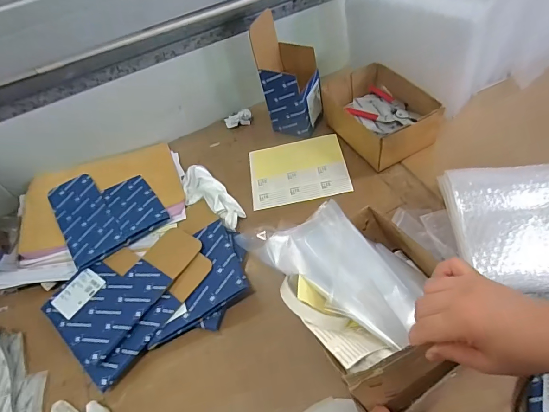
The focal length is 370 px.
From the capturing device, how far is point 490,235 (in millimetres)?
525

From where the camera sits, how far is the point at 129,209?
706 millimetres

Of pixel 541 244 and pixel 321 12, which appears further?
pixel 321 12

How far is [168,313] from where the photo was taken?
1.856 ft

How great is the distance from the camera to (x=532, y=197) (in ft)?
1.803

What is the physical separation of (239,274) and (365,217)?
217 millimetres

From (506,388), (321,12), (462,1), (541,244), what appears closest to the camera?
(506,388)

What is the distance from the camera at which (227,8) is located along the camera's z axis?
0.712 meters

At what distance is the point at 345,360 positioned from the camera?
0.348 metres

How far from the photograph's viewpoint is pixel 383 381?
338 millimetres

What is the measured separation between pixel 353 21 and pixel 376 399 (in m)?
0.694

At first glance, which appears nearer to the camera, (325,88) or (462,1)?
(462,1)

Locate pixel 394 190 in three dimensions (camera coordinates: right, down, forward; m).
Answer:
(0.220, -0.028, 0.664)

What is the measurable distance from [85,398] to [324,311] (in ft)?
1.293

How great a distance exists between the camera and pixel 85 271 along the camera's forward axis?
2.110 feet

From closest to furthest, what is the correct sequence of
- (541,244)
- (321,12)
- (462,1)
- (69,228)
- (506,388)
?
(506,388) → (541,244) → (462,1) → (69,228) → (321,12)

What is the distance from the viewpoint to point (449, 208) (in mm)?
585

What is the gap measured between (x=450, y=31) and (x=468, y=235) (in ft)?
1.221

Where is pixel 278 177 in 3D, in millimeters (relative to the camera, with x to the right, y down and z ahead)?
(10, -56, 739)

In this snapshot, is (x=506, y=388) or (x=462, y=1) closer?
(x=506, y=388)

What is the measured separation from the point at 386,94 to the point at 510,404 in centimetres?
58.2

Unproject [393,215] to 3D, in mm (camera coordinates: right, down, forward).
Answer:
(203, 15, 619)

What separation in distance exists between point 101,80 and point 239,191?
0.339m
